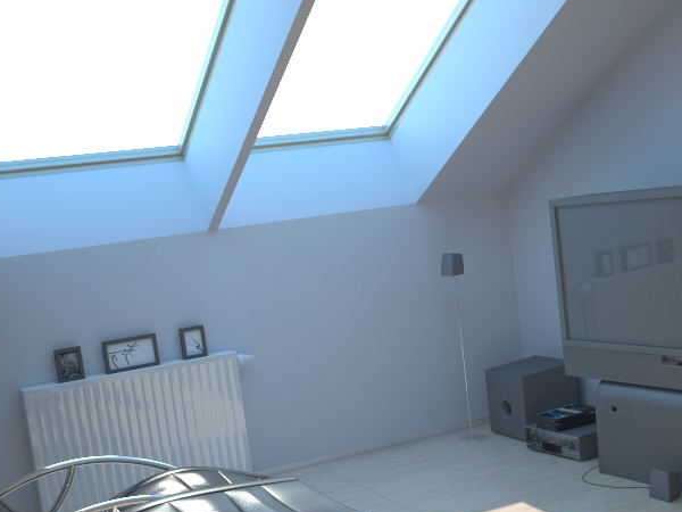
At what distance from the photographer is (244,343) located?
19.5ft

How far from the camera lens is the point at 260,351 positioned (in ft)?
19.6

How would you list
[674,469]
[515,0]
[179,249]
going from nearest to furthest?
[674,469] → [515,0] → [179,249]

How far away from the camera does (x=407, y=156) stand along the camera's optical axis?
6.44 meters

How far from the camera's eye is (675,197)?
184 inches

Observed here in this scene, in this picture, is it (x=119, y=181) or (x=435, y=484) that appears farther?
(x=119, y=181)

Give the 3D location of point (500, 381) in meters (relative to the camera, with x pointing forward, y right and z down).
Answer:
(6.20, 0.99, 0.78)

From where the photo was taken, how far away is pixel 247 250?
19.5 ft

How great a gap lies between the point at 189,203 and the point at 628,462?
2.83 metres

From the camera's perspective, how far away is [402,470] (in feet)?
18.9

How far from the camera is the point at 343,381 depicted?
6205mm

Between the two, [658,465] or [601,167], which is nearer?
[658,465]

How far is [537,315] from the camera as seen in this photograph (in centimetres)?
657

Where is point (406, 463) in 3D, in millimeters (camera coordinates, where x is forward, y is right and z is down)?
(5888, 386, 1225)

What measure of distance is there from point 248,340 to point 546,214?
6.64 feet

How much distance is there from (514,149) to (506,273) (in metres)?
0.93

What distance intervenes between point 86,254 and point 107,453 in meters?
1.10

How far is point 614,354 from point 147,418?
254 cm

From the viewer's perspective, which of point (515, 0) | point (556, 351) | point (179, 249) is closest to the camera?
point (515, 0)

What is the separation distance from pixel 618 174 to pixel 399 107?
146 cm

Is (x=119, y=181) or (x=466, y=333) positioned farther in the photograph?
(x=466, y=333)

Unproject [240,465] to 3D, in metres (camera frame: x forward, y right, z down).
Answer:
(5.79, -0.58, 1.22)

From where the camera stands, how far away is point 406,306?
6.39 meters
